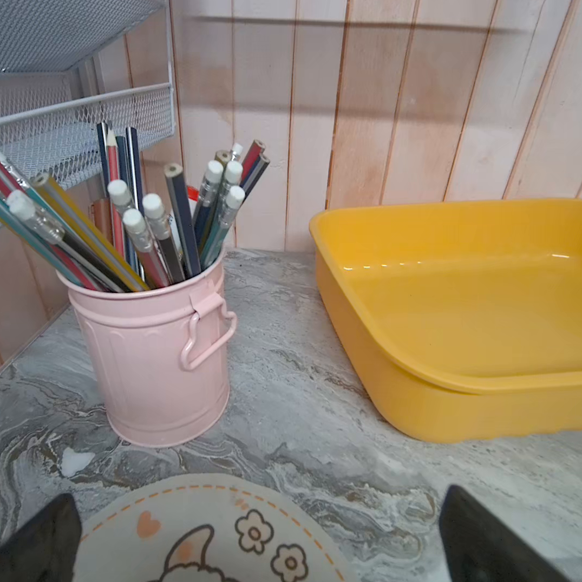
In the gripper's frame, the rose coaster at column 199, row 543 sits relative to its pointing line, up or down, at 11.0 centimetres down.
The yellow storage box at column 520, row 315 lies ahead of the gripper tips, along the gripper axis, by 22.6 centimetres.
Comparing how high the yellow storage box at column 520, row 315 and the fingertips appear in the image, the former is higher.
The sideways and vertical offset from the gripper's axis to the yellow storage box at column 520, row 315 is 23.7 centimetres right and 7.9 centimetres down.
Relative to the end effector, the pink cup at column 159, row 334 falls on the left.
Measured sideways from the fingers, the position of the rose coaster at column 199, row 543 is 3.3 centimetres left.
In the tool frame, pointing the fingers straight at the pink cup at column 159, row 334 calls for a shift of 5.6 centimetres left and 2.0 centimetres down.
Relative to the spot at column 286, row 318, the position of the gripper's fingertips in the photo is lower.
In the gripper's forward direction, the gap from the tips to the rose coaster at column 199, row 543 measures 5.4 centimetres.
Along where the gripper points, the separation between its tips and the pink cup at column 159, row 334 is 10.6 centimetres.
